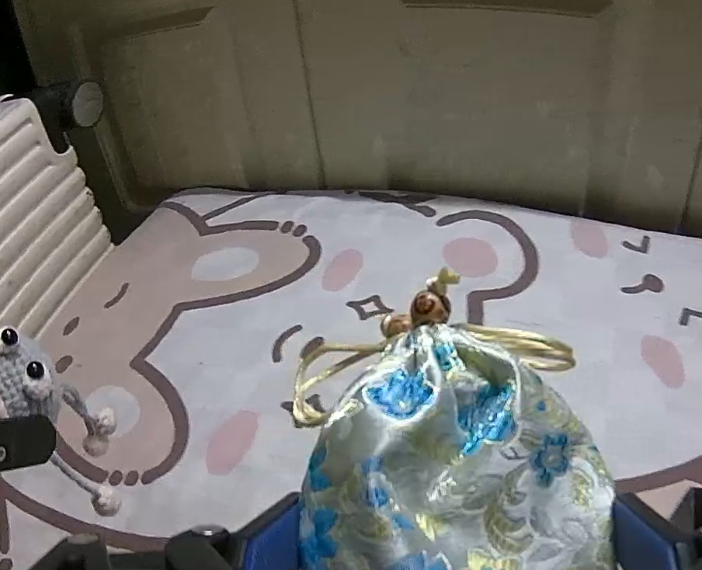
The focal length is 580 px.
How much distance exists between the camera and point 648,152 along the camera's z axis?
425mm

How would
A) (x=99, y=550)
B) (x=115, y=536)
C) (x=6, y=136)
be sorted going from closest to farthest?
(x=99, y=550) → (x=115, y=536) → (x=6, y=136)

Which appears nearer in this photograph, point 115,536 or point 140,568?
point 140,568

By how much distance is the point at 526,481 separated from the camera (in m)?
0.107

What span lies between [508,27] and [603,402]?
0.985 ft

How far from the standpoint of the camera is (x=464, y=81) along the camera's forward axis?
1.493 ft

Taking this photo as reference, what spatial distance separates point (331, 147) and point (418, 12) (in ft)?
0.463

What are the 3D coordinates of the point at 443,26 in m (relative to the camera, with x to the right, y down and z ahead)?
(0.065, -0.208, 0.424)

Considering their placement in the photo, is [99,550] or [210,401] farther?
[210,401]

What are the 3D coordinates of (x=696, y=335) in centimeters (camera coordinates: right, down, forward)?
(27.5, 3.5, 40.1)

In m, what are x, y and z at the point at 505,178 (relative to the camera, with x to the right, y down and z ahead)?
(0.136, -0.098, 0.504)

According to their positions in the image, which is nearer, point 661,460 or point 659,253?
point 661,460

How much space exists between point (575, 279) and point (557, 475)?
1.268 ft

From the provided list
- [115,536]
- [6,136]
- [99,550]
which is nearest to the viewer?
[99,550]

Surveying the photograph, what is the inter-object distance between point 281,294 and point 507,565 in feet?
1.232

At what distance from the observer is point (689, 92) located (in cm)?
37.3

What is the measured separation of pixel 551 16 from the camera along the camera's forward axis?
395mm

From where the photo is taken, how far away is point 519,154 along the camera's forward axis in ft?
1.590

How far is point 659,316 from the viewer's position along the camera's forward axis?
42.2 centimetres

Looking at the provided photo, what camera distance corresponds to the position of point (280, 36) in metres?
0.438

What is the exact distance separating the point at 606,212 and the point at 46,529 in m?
0.503

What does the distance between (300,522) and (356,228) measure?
1.363 ft

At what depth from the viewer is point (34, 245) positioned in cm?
47.8
